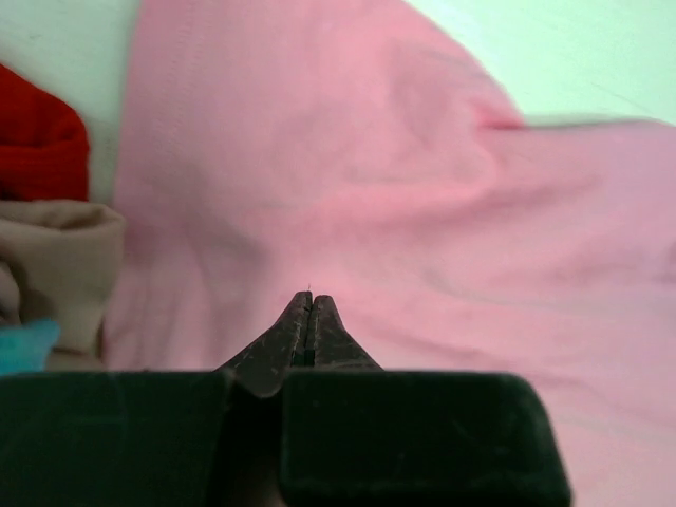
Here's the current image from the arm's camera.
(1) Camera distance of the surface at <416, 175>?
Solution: 7.0 inches.
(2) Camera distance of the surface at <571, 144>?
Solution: 7.3 inches.
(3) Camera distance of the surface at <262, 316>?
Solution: 7.4 inches.
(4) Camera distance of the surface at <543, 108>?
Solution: 7.1 inches.
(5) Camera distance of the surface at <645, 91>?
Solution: 7.3 inches.
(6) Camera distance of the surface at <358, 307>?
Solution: 7.7 inches.
